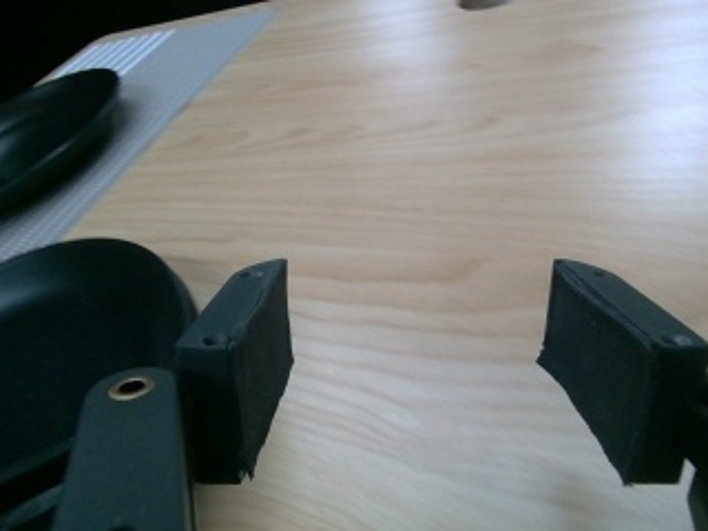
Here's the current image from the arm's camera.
Operator: How far does the point at <363, 40> lie from the point of view of this shot?
(1) 37 centimetres
(2) 76 centimetres
Robot: 1
Operator: Ranking the point at <463, 335> and the point at <171, 149> by distance from the camera, which comes out farther?
(1) the point at <463, 335>
(2) the point at <171, 149>
Robot: 2
Operator: Which is farther out, the point at <198, 251> or the point at <386, 317>?
(1) the point at <198, 251>
(2) the point at <386, 317>
Robot: 1
Operator: How far from the camera would you say the point at <71, 257> is?
(1) 49 centimetres
(2) 25 centimetres
(3) 95 centimetres
Robot: 2
Operator: Would you say the point at <521, 102> lies more than 54 centimetres from where the camera is?
(1) Yes
(2) No
Robot: 2
Operator: Measure how far the point at <198, 251> and the point at <386, 317> are from each other.
(1) 24 centimetres
(2) 12 centimetres
Robot: 2
